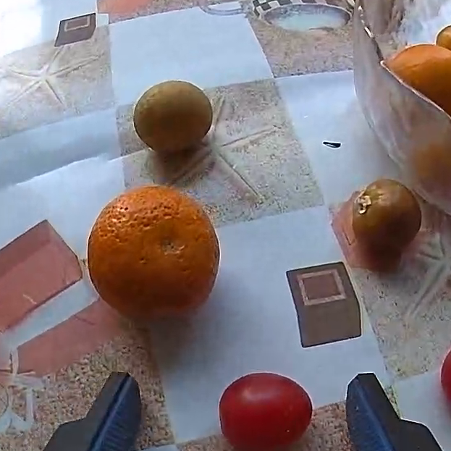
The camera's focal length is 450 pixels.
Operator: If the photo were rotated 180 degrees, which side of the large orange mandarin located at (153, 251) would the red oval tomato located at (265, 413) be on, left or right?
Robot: left
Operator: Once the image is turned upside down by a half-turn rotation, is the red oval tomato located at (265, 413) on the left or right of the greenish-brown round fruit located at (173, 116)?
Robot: left
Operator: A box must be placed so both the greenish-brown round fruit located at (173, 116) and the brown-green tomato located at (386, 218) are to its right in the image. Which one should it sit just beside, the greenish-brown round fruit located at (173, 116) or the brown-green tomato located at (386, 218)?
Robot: the greenish-brown round fruit
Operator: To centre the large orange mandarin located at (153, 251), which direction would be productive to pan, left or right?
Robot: left
